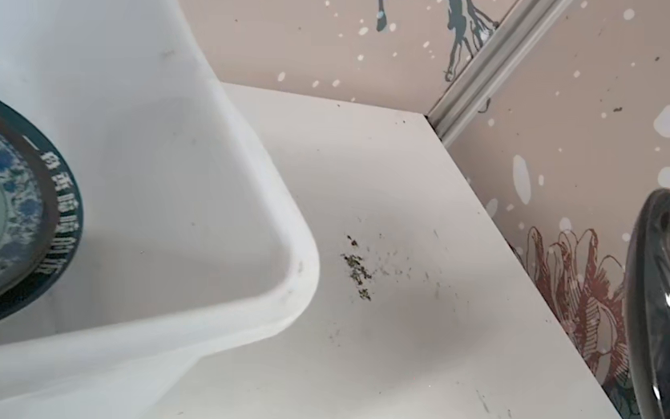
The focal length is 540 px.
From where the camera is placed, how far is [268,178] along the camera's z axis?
0.878 ft

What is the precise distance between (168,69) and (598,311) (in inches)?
22.99

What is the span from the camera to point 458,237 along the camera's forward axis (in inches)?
24.57

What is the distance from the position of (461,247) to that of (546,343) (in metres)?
0.14

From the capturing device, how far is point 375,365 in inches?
16.98

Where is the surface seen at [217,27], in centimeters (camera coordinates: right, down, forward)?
(-10.1, -15.4, 54.5)

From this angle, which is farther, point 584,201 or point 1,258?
point 584,201

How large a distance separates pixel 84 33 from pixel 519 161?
54.9cm

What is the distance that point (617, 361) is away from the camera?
63.9cm

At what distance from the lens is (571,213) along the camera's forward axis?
678 millimetres

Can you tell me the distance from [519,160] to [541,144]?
0.126ft

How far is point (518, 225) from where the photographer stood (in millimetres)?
742

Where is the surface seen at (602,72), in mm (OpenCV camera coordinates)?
(337, -161, 644)

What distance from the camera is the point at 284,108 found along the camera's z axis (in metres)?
0.59

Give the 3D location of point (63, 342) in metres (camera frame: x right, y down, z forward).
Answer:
(-0.076, 0.037, 0.172)

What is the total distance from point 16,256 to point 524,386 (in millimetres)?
433

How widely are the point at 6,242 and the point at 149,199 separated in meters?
0.07

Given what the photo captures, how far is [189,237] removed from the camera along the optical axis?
302 mm

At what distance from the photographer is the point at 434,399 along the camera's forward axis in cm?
44.2

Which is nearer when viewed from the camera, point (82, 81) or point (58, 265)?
point (58, 265)

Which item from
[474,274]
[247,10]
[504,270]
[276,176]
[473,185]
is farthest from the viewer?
[473,185]

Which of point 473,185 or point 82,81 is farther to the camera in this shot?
point 473,185

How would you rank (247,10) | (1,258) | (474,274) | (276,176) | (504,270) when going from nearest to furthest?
(276,176)
(1,258)
(247,10)
(474,274)
(504,270)
